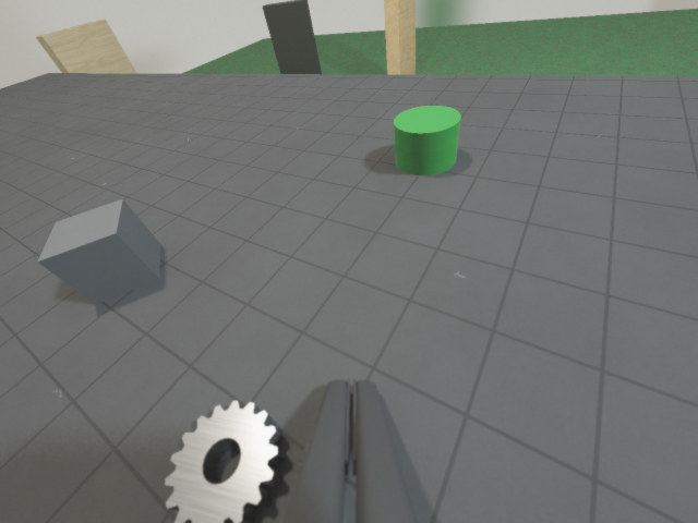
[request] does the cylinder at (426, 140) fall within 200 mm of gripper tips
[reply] Yes.
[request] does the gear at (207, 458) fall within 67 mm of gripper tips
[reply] Yes.
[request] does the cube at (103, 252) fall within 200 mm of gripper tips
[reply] Yes.
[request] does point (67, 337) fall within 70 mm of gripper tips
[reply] No.
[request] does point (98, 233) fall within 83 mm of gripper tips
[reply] No.
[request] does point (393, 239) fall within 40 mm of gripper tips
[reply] No.
